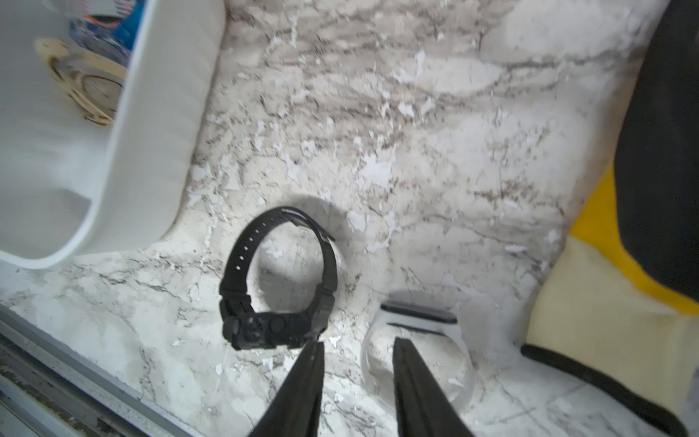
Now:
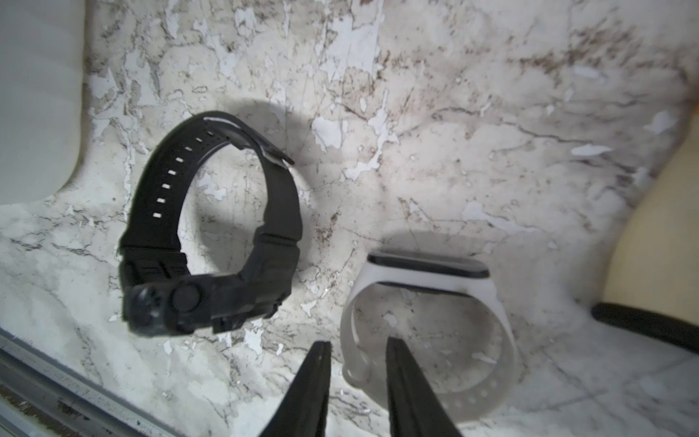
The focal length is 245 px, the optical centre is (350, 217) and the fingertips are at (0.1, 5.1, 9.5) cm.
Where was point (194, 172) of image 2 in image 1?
[262, 238]
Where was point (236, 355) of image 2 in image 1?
[275, 377]
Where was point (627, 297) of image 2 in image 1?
[541, 341]
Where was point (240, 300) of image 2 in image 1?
[305, 328]
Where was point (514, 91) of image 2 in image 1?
[471, 209]
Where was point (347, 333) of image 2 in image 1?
[363, 362]
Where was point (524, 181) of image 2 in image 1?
[478, 263]
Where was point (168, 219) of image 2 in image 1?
[243, 271]
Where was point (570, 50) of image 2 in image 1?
[501, 190]
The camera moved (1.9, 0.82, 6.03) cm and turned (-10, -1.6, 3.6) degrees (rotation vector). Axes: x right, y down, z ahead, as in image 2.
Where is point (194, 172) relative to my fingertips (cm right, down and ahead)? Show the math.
In image 1: (262, 238)
Lens distortion: small
Without the rotation = (262, 238) rotated by (10, 1.6, -3.6) degrees = (270, 200)
Shift in x = 270 - 194 = 76 px
Pixels from centre = 270 - 350 = -80 px
Depth = (focal length * move right - pixels from centre * move ahead) / shift = (245 * 1.9 - (-80) * 6.03) / 76 = (465.5 - (-482.4)) / 76 = 947.9 / 76 = 12.5 cm
Right of the camera ~ -8.0 cm
Down from the camera ~ -2.1 cm
From the fingertips = (right, down, depth) - fingertips = (-8.0, -2.1, 12.5) - (0.1, 5.1, 9.5) = (-8.1, -7.2, 3.0) cm
Between the fingers? no
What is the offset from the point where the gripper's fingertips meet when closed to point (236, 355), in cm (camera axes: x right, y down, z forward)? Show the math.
In image 1: (275, 377)
Lens distortion: small
Without the rotation = (275, 377) rotated by (10, 1.6, -3.6) degrees = (297, 324)
Shift in x = 297 - 236 = 61 px
Pixels from centre = 297 - 350 = -53 px
Depth = (focal length * move right - pixels from centre * move ahead) / shift = (245 * 1.9 - (-53) * 6.03) / 61 = (465.5 - (-319.59)) / 61 = 785.09 / 61 = 12.9 cm
Right of the camera ~ -6.0 cm
Down from the camera ~ 6.8 cm
From the fingertips = (right, down, depth) - fingertips = (-6.0, 6.8, 12.9) - (0.1, 5.1, 9.5) = (-6.1, 1.7, 3.4) cm
Between the fingers? no
